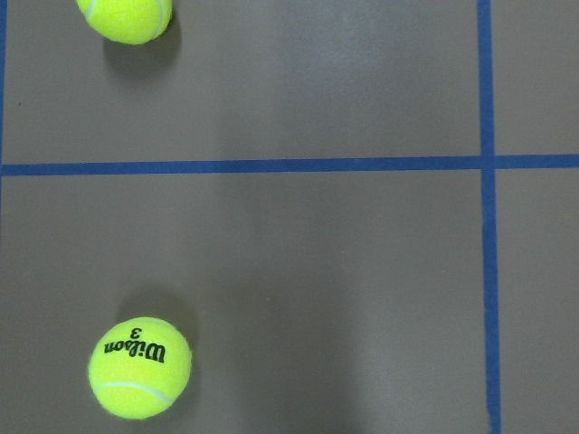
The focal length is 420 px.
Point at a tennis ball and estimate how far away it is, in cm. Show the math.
Position in the image: (139, 365)
Edges: (93, 391), (187, 344)
Apparent size = sqrt((187 - 93)^2 + (391 - 344)^2) = 105 px
Real size ≈ 6.5 cm
Depth = focal length * real size / apparent size = 420 * 6.5 / 105 = 26.0 cm
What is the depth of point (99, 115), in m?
0.332
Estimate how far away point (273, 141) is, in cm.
31.5
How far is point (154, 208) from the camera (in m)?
0.326
